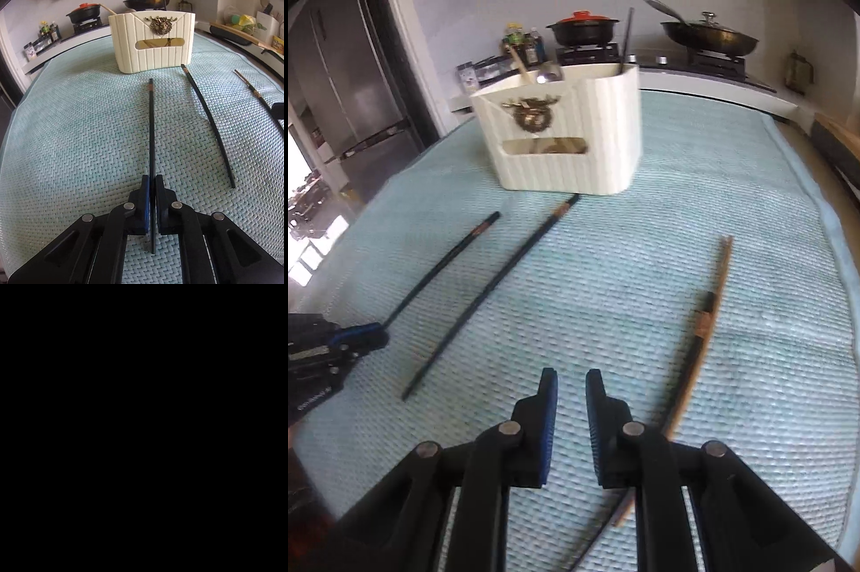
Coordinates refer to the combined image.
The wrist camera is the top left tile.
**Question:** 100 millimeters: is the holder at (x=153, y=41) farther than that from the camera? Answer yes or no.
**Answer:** Yes

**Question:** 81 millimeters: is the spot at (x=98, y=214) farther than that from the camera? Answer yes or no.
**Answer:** Yes

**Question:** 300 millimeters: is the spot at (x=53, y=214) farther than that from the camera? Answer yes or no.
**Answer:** No

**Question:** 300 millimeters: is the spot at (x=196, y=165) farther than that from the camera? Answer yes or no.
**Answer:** No

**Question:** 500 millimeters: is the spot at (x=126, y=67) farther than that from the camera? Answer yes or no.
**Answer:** No

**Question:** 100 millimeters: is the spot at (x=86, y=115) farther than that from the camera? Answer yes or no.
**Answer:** Yes

